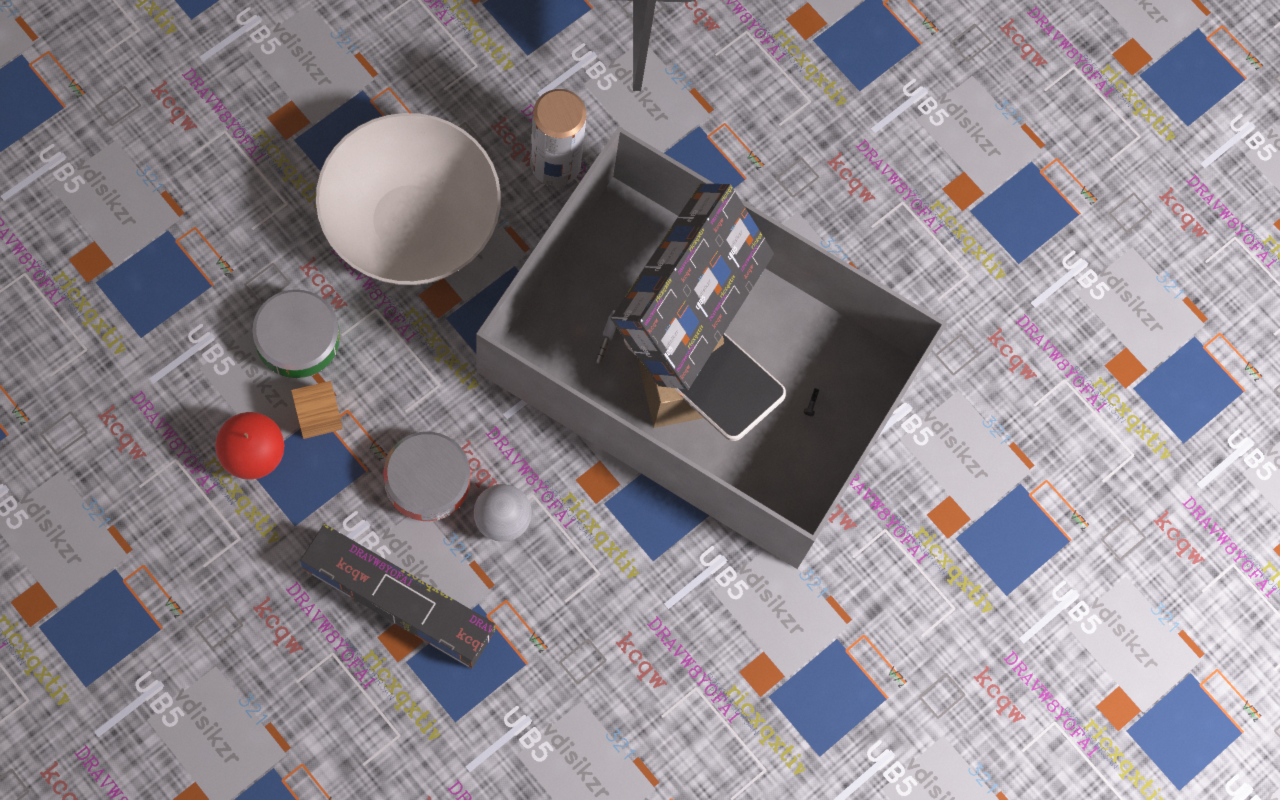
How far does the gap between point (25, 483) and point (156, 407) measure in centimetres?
14.7

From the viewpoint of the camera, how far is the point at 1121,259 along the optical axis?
238.3 centimetres

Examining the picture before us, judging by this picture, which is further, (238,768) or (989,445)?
(989,445)

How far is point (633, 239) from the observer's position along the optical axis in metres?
2.35

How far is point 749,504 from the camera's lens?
2.16 metres

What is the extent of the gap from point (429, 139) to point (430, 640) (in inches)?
20.42

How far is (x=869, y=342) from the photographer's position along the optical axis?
7.653 ft

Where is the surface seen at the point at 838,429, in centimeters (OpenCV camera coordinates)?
(20.2, 3.0, 230.3)

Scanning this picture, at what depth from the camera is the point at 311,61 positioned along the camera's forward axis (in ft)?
7.82

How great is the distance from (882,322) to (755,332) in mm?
131

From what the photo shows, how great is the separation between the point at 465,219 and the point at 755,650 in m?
0.53

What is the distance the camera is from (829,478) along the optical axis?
90.04 inches

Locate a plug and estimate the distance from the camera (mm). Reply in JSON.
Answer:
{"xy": [606, 338], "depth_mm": 2305}

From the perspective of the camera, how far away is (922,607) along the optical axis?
225.8cm

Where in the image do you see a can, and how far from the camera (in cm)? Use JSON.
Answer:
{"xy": [557, 137], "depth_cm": 223.7}

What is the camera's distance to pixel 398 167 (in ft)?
7.69

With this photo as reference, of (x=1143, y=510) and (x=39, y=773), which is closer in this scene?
(x=39, y=773)

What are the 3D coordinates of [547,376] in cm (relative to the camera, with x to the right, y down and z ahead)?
(-8.9, -2.3, 217.5)
